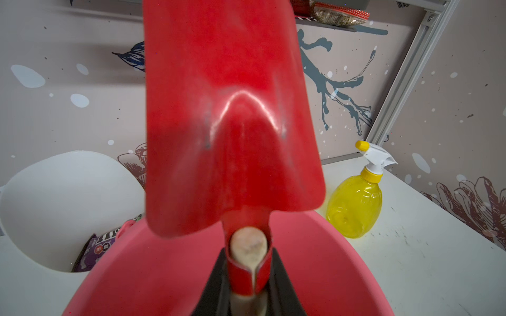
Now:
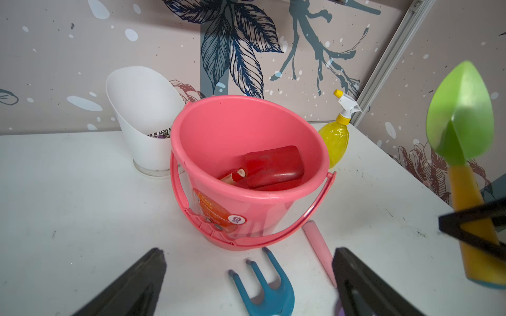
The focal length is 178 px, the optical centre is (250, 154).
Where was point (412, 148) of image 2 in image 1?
[458, 186]
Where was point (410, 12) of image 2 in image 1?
[424, 27]
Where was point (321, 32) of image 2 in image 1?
[321, 63]
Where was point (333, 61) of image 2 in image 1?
[338, 91]
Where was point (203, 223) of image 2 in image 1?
out of view
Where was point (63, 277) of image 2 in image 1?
out of view
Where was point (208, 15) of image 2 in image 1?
hidden
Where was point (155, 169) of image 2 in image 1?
hidden
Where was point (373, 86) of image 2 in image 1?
[388, 112]
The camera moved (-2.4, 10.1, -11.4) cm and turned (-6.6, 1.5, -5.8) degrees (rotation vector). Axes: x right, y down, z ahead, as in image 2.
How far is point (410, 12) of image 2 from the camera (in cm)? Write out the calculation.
Same point in image 1: (424, 27)
Lens distortion: small, but non-square pixels can throw off triangulation
Estimated depth ≈ 57.0 cm
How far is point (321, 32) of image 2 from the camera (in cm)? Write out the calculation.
Same point in image 1: (321, 63)
Lens distortion: small, but non-square pixels can throw off triangulation
Estimated depth ≈ 55.7 cm
